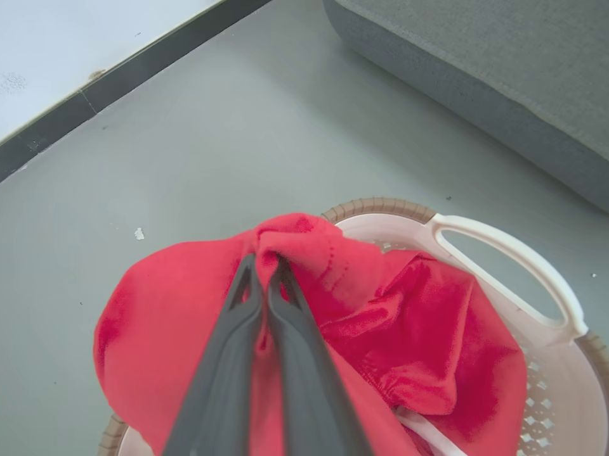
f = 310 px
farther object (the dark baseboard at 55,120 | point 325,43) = Point 325,43.
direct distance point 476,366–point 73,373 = 0.376 metres.
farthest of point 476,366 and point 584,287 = Point 584,287.
